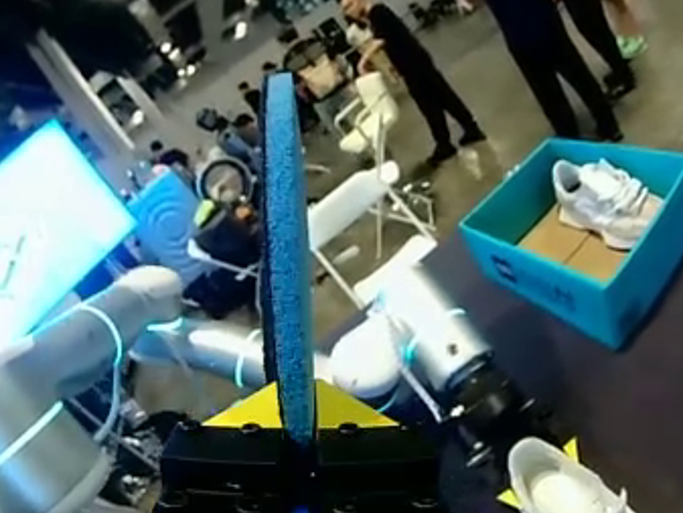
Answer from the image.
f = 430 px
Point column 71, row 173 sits 158 centimeters from the camera.
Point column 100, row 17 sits 487 centimeters from the camera.
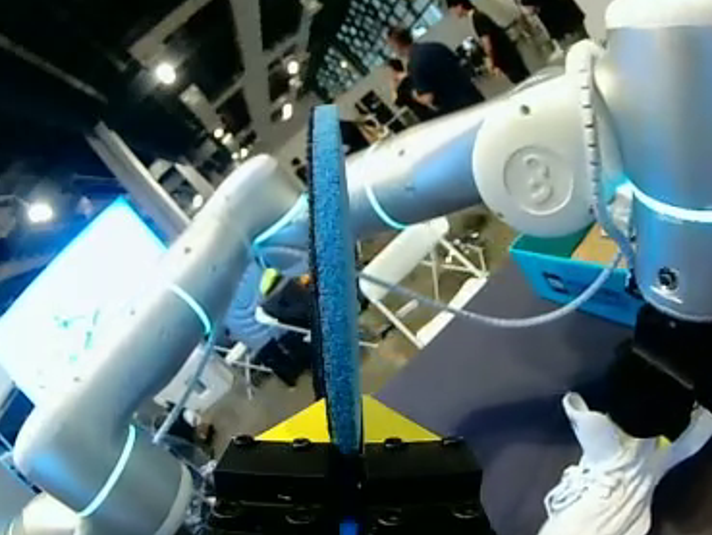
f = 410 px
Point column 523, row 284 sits 90 centimeters from the camera.
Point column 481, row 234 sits 319 centimeters from the camera.
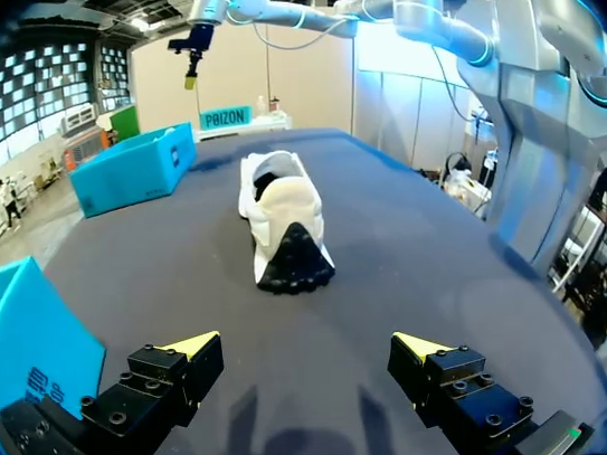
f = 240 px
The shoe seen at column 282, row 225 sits 22 centimeters from the camera.
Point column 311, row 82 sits 199 centimeters from the camera.
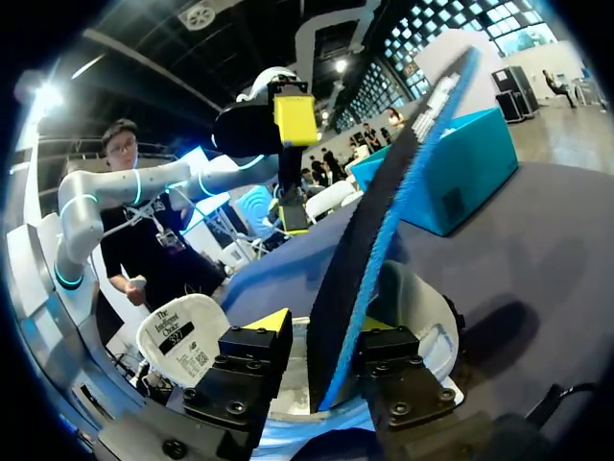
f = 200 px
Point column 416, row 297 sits 10 centimeters from the camera.
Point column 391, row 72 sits 483 centimeters from the camera.
